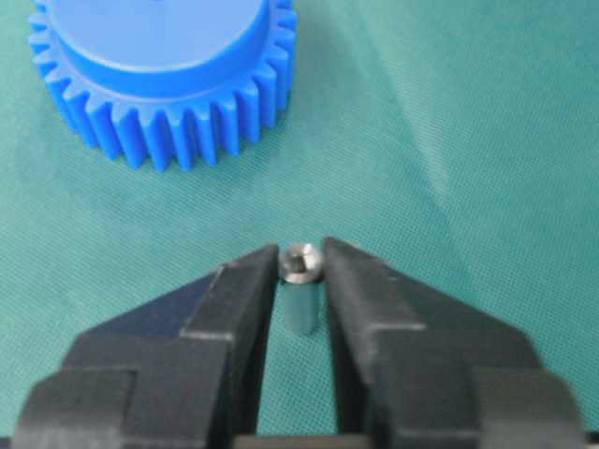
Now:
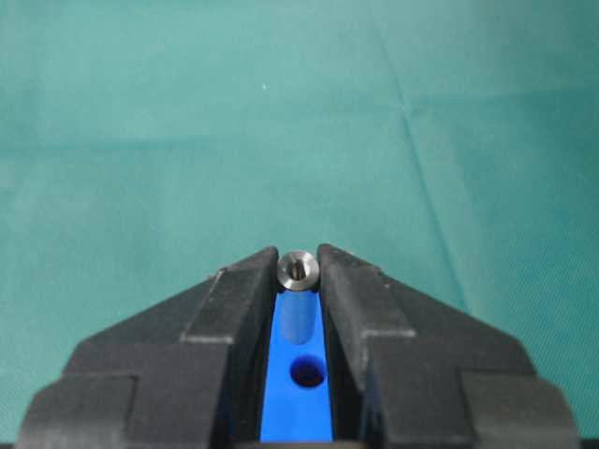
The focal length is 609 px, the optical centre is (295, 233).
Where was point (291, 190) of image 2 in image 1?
out of view
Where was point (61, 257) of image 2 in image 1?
out of view
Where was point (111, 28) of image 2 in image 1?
out of view
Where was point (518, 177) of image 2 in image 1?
out of view
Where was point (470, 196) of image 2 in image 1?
out of view
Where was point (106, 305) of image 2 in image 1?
out of view
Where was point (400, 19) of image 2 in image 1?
out of view
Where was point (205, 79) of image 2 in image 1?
out of view
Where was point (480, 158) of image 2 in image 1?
out of view
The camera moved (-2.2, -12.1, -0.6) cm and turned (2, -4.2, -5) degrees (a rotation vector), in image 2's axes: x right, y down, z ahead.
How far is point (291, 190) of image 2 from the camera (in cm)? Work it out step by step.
Match in image 1: out of view, so can't triangulate
Estimated depth ≈ 29.8 cm
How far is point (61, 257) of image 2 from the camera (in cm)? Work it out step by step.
Match in image 1: out of view, so can't triangulate
Estimated depth ≈ 27.8 cm
